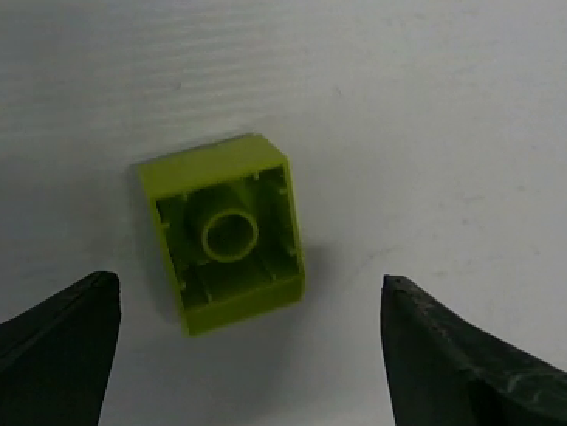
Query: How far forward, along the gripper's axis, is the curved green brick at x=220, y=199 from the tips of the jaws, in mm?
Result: ~8 mm
